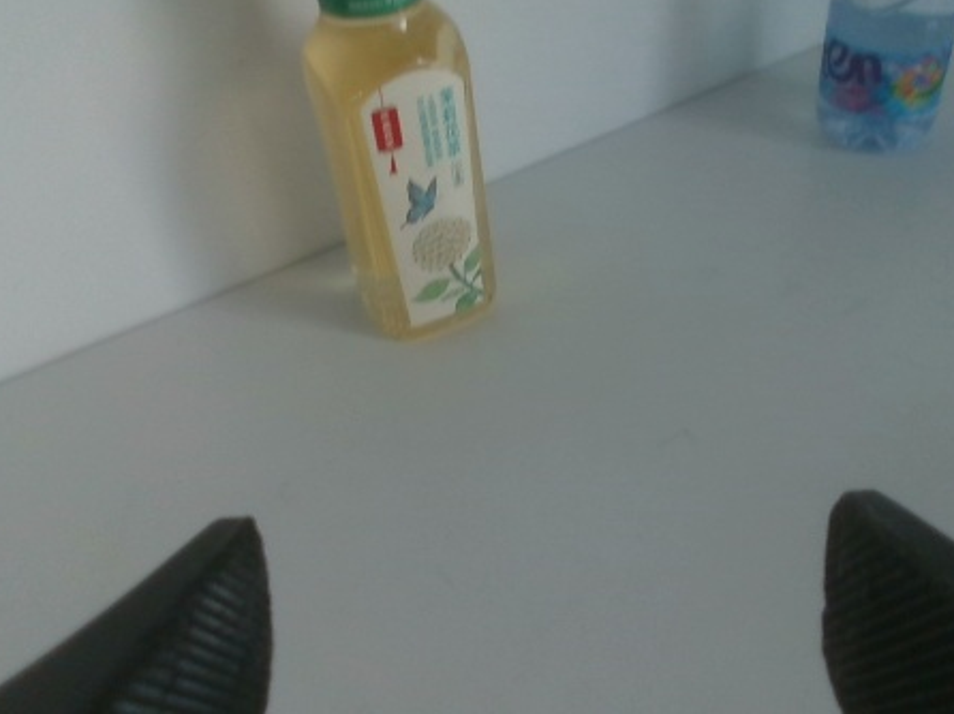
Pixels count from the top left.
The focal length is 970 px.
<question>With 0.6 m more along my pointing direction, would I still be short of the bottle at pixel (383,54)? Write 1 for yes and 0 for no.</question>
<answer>0</answer>
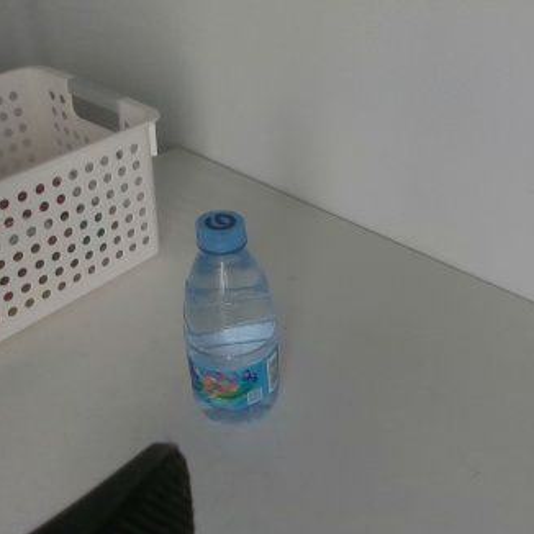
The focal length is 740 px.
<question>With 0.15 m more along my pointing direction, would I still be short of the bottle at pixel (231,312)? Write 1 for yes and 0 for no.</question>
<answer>1</answer>
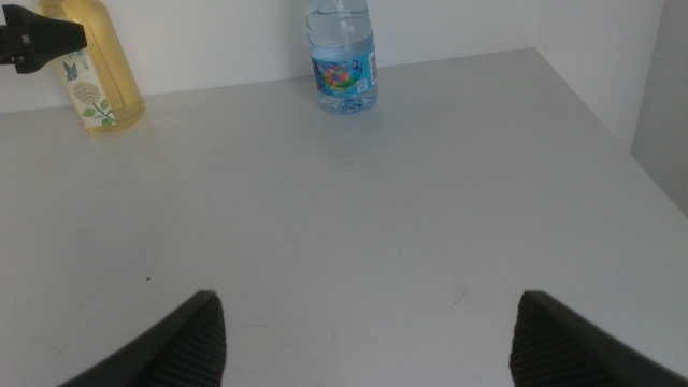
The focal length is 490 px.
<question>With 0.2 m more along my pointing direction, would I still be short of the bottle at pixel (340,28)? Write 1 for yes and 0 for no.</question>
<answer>1</answer>
